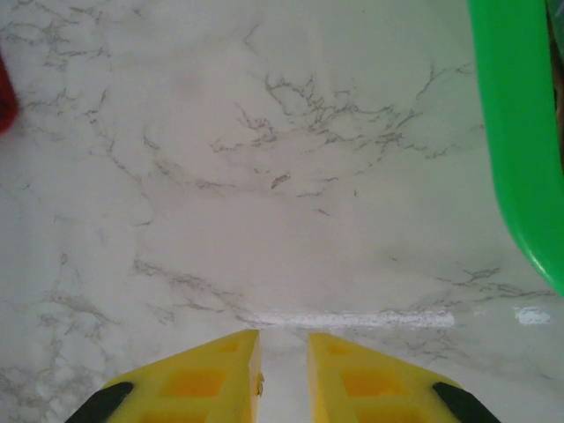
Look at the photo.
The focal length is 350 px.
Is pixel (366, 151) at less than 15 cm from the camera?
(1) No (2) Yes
(1) No
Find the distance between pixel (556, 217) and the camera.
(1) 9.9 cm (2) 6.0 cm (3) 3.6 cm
(1) 9.9 cm
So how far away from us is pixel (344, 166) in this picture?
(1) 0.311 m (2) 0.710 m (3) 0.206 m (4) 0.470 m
(3) 0.206 m
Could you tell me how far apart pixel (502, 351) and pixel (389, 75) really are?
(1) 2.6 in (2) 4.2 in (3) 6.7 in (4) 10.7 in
(3) 6.7 in
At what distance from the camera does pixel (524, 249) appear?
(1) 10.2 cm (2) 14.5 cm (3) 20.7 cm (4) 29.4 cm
(1) 10.2 cm
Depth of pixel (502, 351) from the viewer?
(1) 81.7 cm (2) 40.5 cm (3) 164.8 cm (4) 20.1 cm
(4) 20.1 cm
